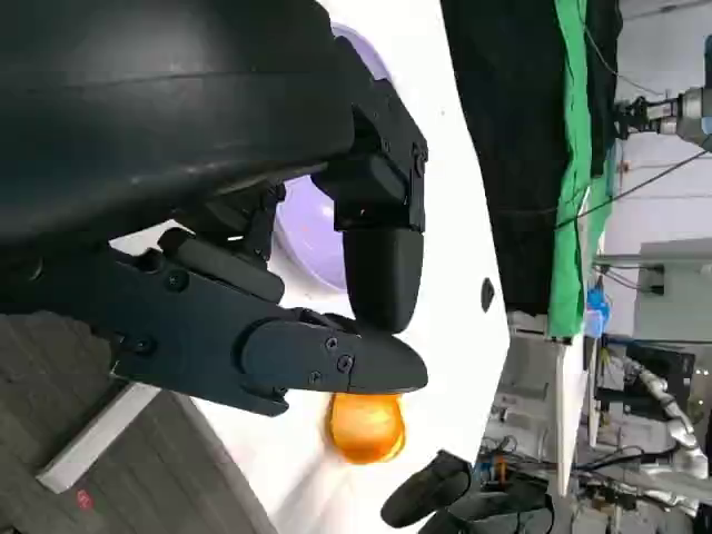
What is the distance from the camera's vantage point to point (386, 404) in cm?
37.0

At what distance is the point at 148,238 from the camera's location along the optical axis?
0.230 metres

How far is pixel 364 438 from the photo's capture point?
0.361m

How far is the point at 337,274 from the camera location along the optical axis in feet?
1.141

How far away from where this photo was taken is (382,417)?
0.366 m

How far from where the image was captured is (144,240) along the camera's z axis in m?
0.227
